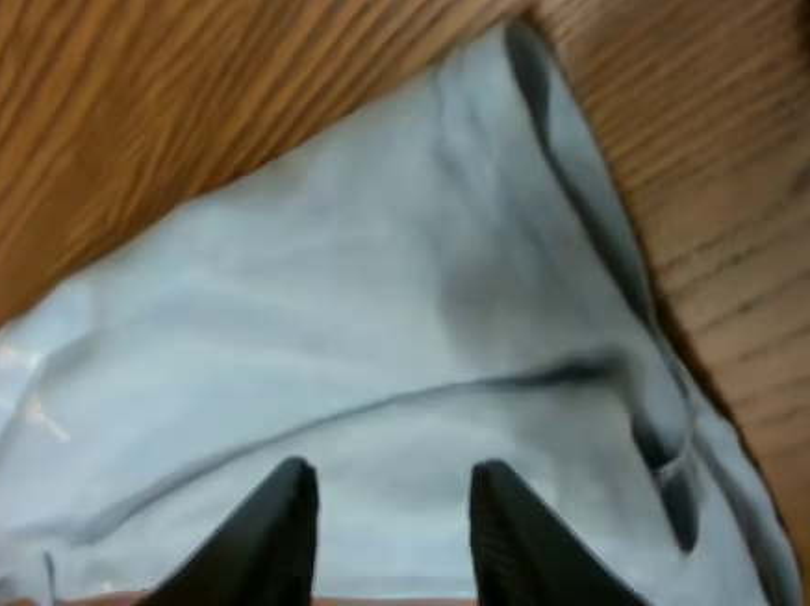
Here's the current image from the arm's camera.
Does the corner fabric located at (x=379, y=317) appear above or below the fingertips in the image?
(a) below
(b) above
(b)
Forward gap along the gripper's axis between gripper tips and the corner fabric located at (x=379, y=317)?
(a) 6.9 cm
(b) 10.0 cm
(a)
